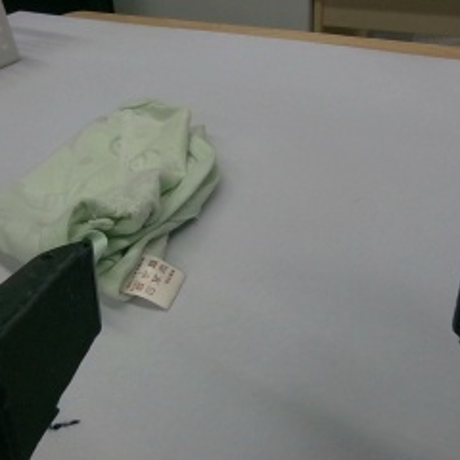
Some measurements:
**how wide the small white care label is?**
20 mm

